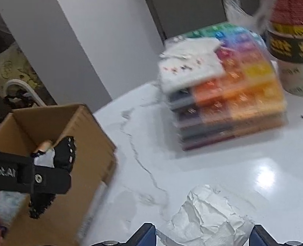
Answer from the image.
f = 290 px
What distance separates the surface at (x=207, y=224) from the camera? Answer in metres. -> The surface at (x=207, y=224) sits about 0.127 m away.
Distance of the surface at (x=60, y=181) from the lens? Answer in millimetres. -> 174 mm from the camera.
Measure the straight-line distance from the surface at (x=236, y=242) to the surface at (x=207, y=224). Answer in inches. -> It's about 0.6 in.
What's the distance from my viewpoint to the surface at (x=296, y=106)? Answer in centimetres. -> Roughly 33.5 cm.
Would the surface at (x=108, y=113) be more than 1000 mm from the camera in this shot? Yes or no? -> no
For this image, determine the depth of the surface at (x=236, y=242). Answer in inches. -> Maybe 4.8 in.
